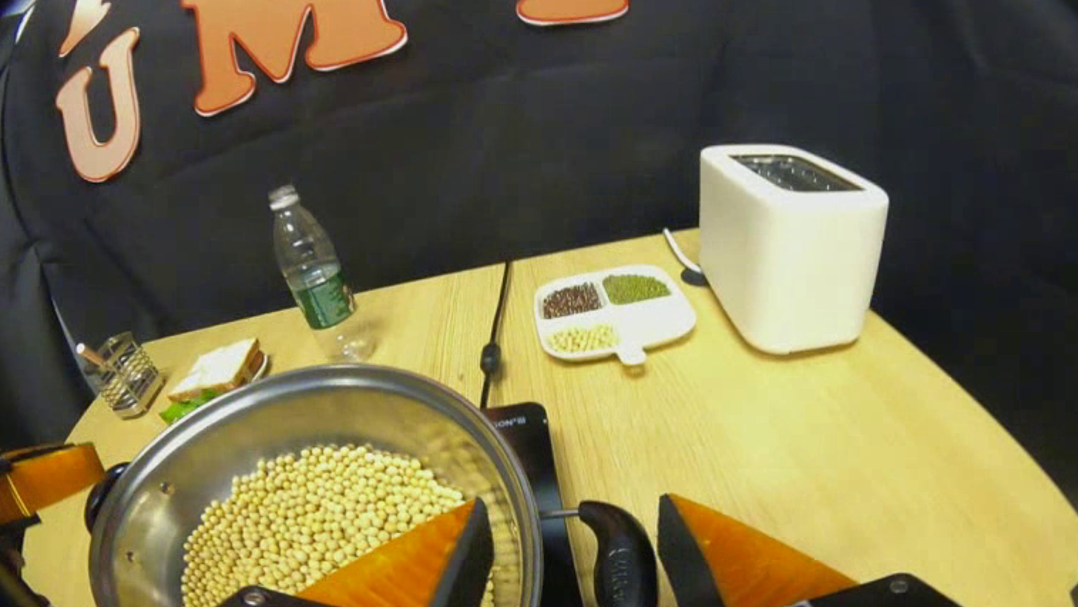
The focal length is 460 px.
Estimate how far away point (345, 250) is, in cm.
66.9
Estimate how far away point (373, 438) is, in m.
0.248
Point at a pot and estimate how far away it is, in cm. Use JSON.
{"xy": [376, 406], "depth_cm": 23.6}
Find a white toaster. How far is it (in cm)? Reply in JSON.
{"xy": [788, 210], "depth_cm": 29.3}
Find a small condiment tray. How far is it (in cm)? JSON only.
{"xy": [650, 321], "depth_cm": 42.6}
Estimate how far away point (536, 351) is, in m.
0.436
